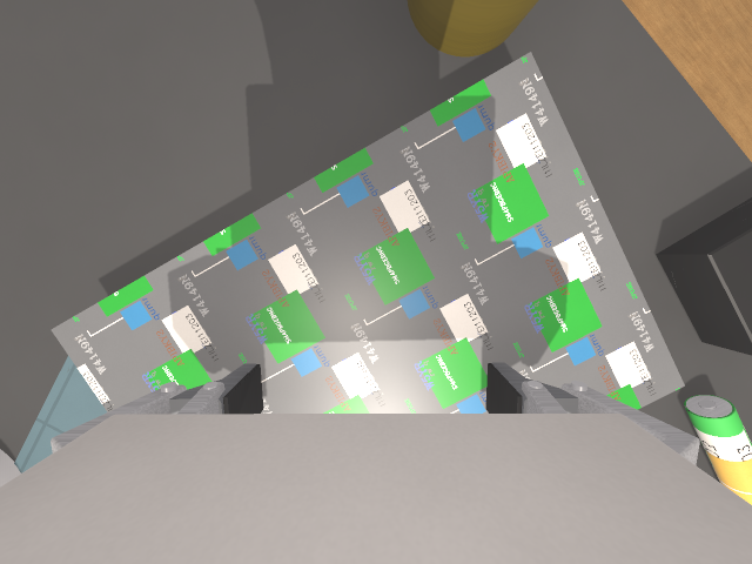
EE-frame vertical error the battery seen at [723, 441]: down by 4 cm
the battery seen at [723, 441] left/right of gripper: right
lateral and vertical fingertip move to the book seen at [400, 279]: right by 1 cm / up by 5 cm
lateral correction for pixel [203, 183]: left by 9 cm
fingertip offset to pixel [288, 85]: left by 4 cm / up by 14 cm / forward by 4 cm
